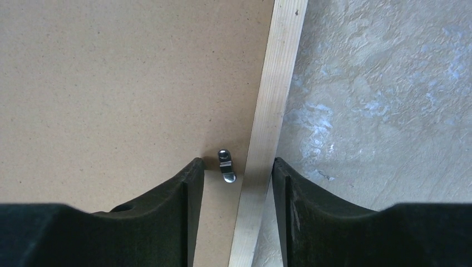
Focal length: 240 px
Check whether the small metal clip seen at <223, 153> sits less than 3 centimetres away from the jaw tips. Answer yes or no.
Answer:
Yes
